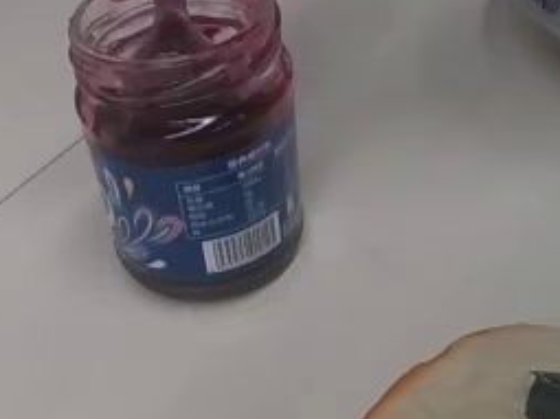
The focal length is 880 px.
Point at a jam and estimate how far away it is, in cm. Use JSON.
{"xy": [183, 106], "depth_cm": 21.1}
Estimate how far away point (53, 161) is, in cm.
32.2
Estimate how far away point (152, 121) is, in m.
0.213
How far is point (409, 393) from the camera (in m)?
0.208
